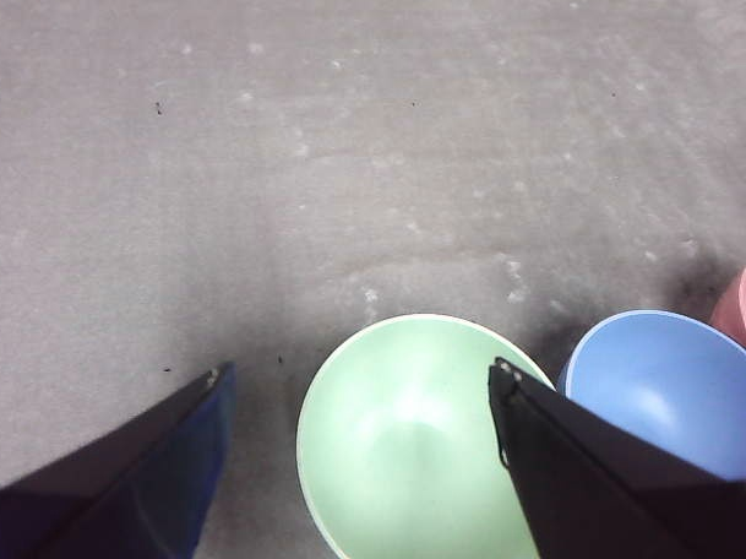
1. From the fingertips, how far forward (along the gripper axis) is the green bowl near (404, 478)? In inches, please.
6.3 in
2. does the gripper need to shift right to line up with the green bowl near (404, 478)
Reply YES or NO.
YES
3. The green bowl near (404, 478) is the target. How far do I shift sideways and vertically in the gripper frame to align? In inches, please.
1.0 in to the right; 6.7 in down
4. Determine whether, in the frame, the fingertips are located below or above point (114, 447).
above
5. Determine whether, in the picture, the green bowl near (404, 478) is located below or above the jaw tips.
below
